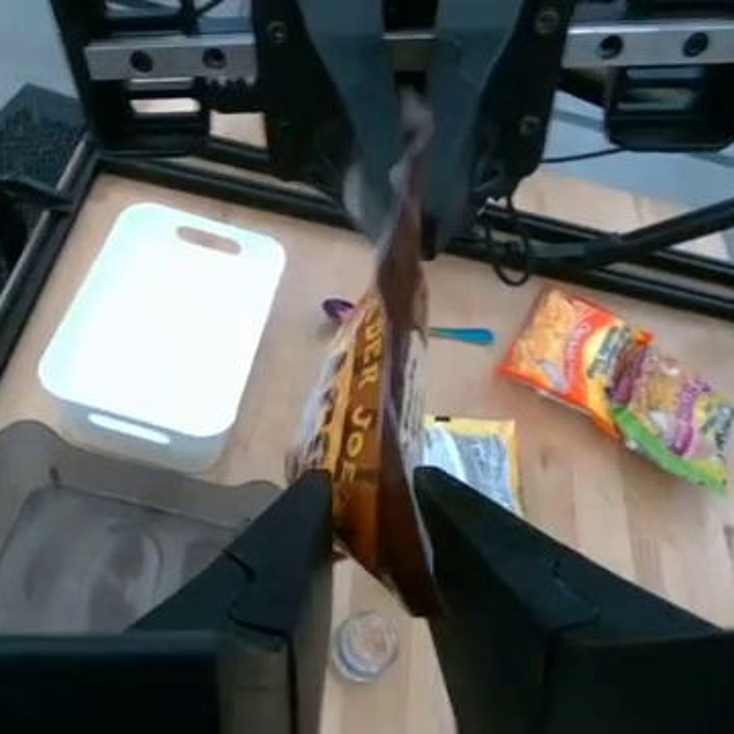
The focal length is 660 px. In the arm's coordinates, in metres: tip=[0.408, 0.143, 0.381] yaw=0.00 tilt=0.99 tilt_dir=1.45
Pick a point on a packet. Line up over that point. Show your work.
Packet: at (376, 441)
Where the gripper would land: (366, 488)
Offset right in the image ≈ -0.003 m
Offset up in the image ≈ -0.001 m
Image right, in the arm's axes = (cos(yaw), sin(yaw)) = (cos(0.00), sin(0.00)) = (1.000, 0.000)
Image up, in the arm's axes = (-sin(yaw), cos(yaw)) = (0.000, 1.000)
Move = offset right * image right + offset up * image up = -0.003 * (1.000, 0.000) + (-0.001) * (0.000, 1.000) = (-0.003, -0.001) m
Target = tip + move = (0.408, 0.143) + (-0.003, -0.001) = (0.405, 0.142) m
Distance to move = sqrt((-0.003)^2 + (-0.001)^2) = 0.003 m
Lined up to begin with (within 0.02 m)? 0.003 < 0.02, so yes
